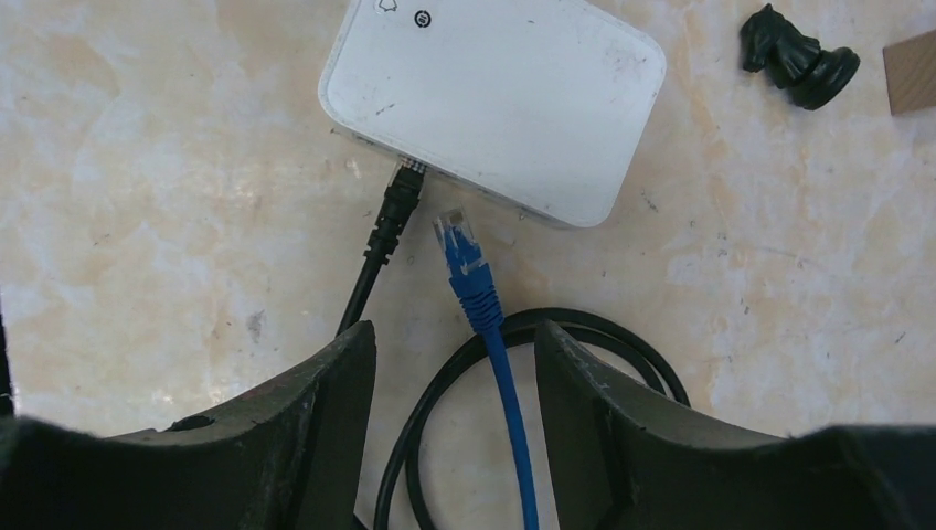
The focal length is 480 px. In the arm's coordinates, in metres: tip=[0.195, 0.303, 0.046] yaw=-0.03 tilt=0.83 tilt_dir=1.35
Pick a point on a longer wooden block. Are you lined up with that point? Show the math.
Longer wooden block: at (911, 54)
Where the gripper would land if it went straight down: (440, 317)
Gap right in the picture ≈ 0.191 m
Gap up in the picture ≈ 0.107 m
Picture right, in the arm's axes = (cos(yaw), sin(yaw)) = (cos(-0.03), sin(-0.03)) = (1.000, -0.030)
Picture up, in the arm's axes = (-sin(yaw), cos(yaw)) = (0.030, 1.000)
Move = gap right × picture right + gap up × picture up = 0.191 × (1.000, -0.030) + 0.107 × (0.030, 1.000) = (0.194, 0.101) m
Goal = tip + move = (0.195, 0.303) + (0.194, 0.101) = (0.389, 0.404) m
Length of the move = √(0.194² + 0.101²) = 0.219 m
Lined up (within 0.02 m)? 0.219 ≥ 0.02, so no
